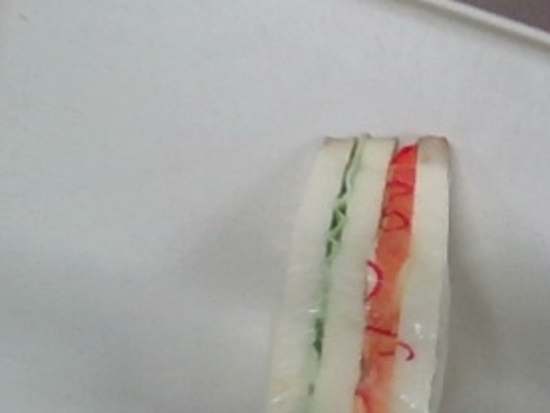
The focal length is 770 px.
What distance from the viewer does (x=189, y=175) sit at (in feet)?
0.99

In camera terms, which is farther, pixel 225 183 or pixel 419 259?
pixel 225 183

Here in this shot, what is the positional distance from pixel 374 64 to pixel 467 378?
12.4 centimetres

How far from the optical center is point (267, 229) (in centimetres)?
29.9

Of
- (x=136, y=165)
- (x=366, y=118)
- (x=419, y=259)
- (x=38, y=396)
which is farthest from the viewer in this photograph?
(x=38, y=396)

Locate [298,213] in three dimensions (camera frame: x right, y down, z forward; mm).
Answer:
(9, 3, 279)

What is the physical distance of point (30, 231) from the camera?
319 mm

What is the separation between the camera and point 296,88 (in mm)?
290

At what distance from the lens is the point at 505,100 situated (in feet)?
0.90

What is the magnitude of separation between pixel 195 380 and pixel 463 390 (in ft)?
0.35

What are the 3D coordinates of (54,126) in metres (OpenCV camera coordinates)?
(-0.080, -0.029, 0.312)

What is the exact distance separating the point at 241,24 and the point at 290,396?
0.13 metres

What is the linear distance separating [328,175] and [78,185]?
9.8cm

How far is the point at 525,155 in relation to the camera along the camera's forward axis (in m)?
0.28

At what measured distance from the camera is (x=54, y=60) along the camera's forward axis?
12.13 inches

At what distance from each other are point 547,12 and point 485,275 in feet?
0.32

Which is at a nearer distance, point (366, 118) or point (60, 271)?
point (366, 118)

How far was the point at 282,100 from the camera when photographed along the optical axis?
0.957 ft

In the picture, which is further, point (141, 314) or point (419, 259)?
point (141, 314)

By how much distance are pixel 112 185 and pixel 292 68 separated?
0.08m

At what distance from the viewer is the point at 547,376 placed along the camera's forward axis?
0.926 feet

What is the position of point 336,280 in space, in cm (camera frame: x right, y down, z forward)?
(2.0, 2.4, 25.1)

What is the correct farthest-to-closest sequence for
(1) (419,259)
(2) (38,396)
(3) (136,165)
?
(2) (38,396), (3) (136,165), (1) (419,259)
